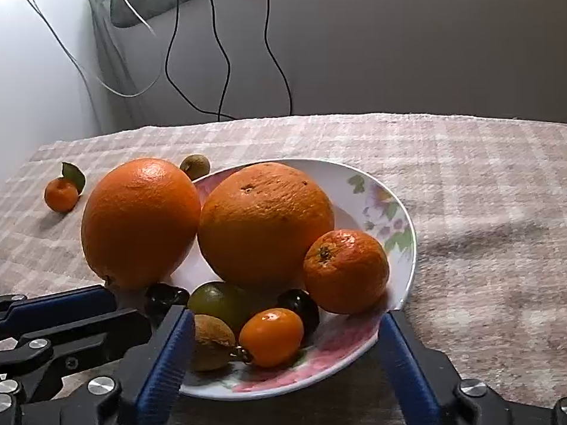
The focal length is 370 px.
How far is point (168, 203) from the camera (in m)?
0.181
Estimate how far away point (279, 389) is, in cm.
13.1
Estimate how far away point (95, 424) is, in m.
0.062
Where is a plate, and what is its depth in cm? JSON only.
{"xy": [365, 204], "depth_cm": 22.1}
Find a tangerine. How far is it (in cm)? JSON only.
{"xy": [259, 223], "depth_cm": 17.5}
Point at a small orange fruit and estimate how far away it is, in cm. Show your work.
Position in the image: (273, 335)
Opposite edges: (249, 353), (300, 318)
Apparent size = √((300 - 249)² + (353 - 318)²) = 62 px
Physical size ≈ 2.6 cm
Distance = focal length · physical size / apparent size = 370 · 2.6 / 62 = 15.5 cm
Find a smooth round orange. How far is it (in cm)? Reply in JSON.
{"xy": [140, 214], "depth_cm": 17.0}
